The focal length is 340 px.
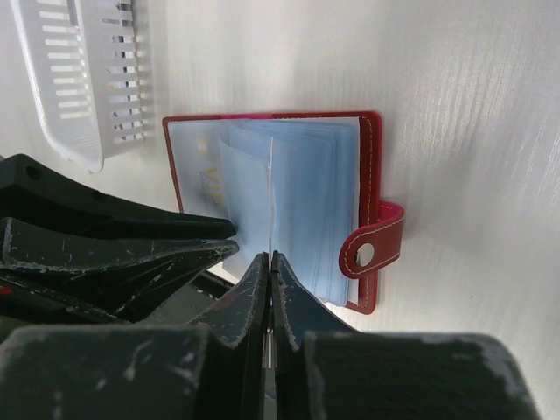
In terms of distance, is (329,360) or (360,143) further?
(360,143)

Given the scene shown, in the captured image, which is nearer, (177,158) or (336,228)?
(336,228)

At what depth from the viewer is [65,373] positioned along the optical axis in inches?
1.20

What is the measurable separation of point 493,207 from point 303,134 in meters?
0.089

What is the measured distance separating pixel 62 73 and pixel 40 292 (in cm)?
21.6

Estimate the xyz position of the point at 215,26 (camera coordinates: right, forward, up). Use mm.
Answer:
(-36, 193, 106)

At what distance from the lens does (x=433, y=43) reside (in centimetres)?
12.9

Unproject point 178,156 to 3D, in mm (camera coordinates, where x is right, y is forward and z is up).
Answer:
(-71, 238, 40)

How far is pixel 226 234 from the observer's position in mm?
220

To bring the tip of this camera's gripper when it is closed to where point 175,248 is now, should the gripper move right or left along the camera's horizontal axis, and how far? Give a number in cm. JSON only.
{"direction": "left", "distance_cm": 5.4}

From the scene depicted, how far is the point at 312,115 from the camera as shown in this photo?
0.169m

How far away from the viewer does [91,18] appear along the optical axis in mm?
205

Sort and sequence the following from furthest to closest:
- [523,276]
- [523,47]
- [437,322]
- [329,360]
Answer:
[437,322] → [523,276] → [523,47] → [329,360]

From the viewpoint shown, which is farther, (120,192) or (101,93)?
(120,192)

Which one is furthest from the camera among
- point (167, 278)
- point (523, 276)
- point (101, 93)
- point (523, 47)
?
point (101, 93)

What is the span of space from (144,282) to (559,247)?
0.193 meters

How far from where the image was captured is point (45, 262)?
0.463ft

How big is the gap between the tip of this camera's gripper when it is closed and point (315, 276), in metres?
0.049

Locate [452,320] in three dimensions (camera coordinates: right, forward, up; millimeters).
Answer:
(80, 158, -50)

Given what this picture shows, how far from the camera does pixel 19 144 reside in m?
0.482

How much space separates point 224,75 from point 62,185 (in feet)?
0.347

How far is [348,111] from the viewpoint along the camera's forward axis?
0.157 m

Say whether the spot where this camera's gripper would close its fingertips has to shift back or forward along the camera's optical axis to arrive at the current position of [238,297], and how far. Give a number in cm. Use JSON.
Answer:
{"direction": "back", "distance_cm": 5.6}

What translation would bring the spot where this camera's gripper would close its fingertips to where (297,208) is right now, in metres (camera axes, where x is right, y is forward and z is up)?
(0.013, 0.034, 0.022)

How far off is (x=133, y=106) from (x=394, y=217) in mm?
208

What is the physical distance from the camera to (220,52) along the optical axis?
19.6 centimetres

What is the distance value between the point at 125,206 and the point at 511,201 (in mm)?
184
